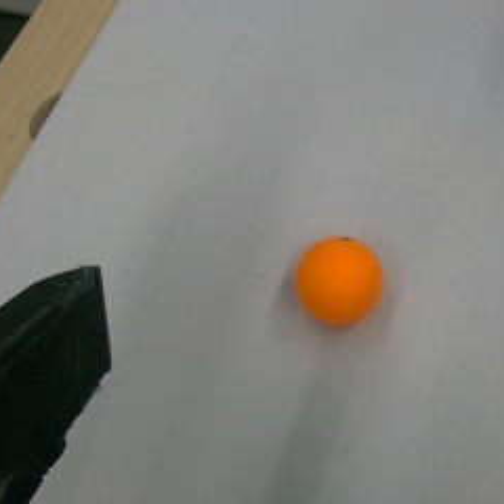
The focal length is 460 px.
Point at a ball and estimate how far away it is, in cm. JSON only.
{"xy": [341, 280], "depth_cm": 19.8}
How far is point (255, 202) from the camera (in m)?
0.264
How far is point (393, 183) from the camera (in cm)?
25.3
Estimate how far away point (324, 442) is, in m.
0.211
